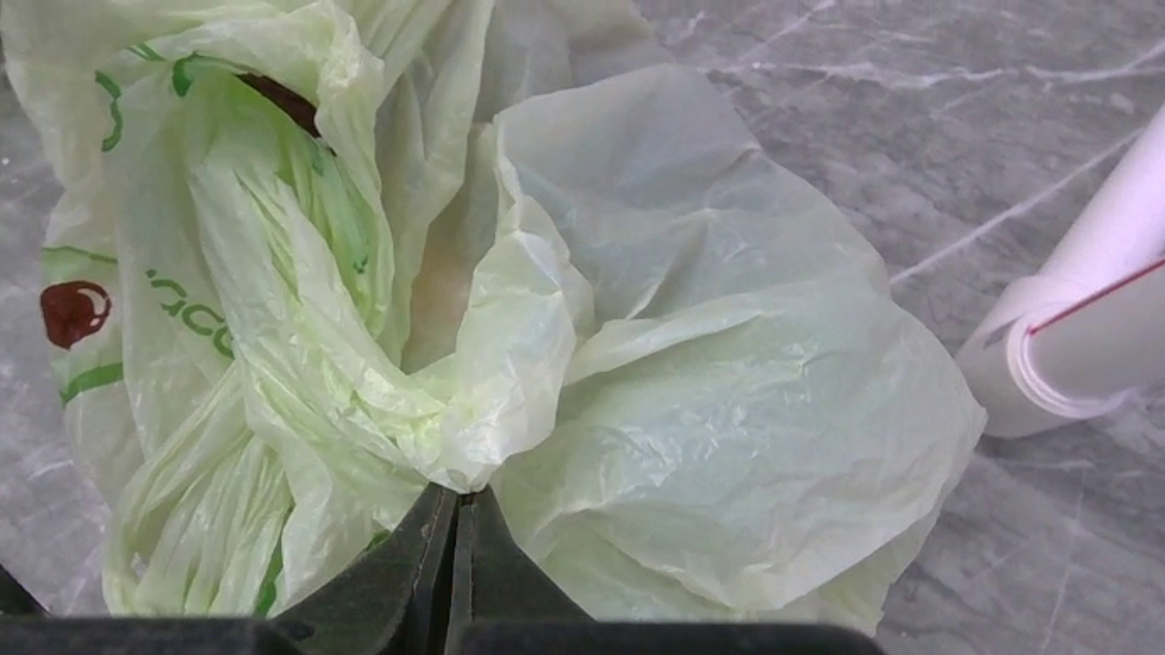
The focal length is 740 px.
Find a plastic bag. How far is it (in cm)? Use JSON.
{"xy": [351, 165], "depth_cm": 14.1}
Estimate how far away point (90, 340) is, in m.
0.175
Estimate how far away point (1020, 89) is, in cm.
26.8
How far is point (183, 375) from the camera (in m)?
0.167
